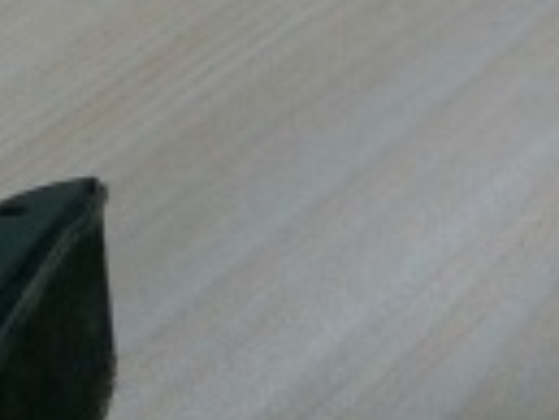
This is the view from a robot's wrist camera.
**Question:** Could you estimate how far the point at (418, 15) is from the camera?
**Answer:** I'd say 6.7 inches.

**Question:** depth from camera for the point at (383, 309)
**Answer:** Around 5.6 inches.

**Question:** If I'm looking through this camera, how far away is the point at (119, 88)?
**Answer:** 6.5 inches.

**Question:** Camera distance of the point at (348, 192)?
**Answer:** 6.0 inches from the camera.

**Question:** What's the range from the camera to the point at (244, 132)?
**Answer:** Close to 6.3 inches.

**Question:** Check whether the distance from the camera to the point at (431, 210) exceeds 12 inches. Write 1 for yes and 0 for no.
**Answer:** 0

**Question:** Estimate how far from the lens the point at (231, 97) is.
**Answer:** The depth is 6.4 inches.

